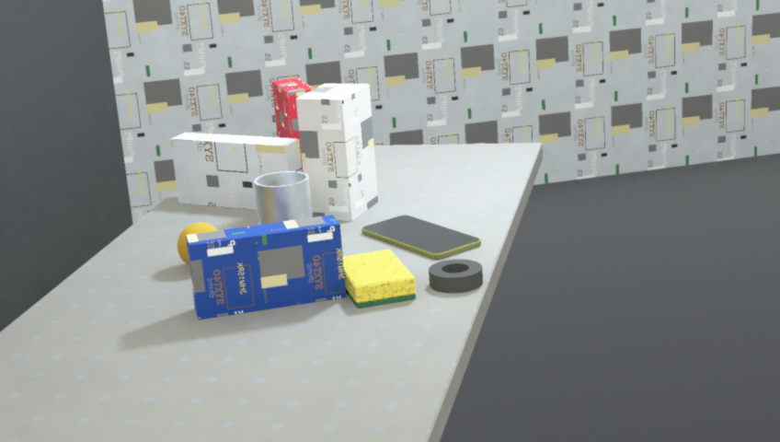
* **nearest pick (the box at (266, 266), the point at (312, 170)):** The box at (266, 266)
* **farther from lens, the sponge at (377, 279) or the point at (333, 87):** The point at (333, 87)
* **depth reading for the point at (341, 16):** 464 cm
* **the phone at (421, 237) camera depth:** 166 cm
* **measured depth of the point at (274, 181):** 172 cm
